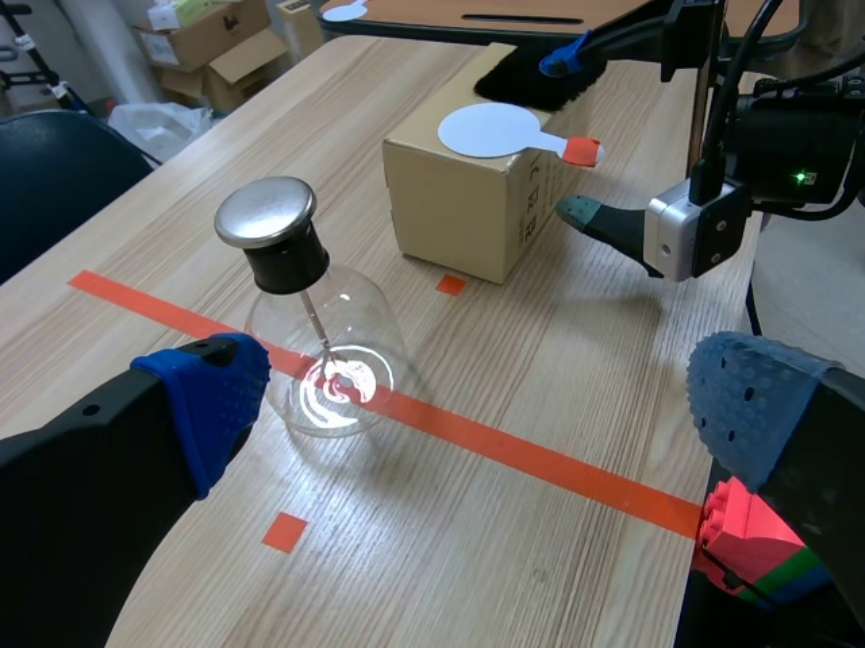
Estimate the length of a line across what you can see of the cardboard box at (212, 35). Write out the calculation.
Actual size ≈ 48.1 cm
Edge pixels: (145, 54), (269, 20)
Size in pixels = √((269 - 145)² + (54 - 20)²) = 129 px
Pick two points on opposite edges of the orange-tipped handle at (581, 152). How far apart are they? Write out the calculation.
Actual size ≈ 2.4 cm
Edge pixels: (565, 152), (603, 152)
Size in pixels = 603 - 565 = 38 px
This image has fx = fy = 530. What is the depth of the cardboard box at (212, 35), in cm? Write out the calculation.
Distance = focal length × actual size / size in pixels = 530 × 48.1 / 129 = 197.6 cm
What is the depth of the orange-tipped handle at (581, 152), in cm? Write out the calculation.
Distance = focal length × actual size / size in pixels = 530 × 2.4 / 38 = 33.5 cm
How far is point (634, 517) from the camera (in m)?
0.293
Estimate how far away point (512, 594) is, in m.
0.274
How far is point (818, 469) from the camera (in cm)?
8.0
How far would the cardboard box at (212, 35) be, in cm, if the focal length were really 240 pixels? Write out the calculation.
Distance = focal length × actual size / size in pixels = 240 × 48.1 / 129 = 89.5 cm
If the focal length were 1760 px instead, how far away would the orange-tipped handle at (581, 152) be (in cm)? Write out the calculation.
Distance = focal length × actual size / size in pixels = 1760 × 2.4 / 38 = 111.2 cm
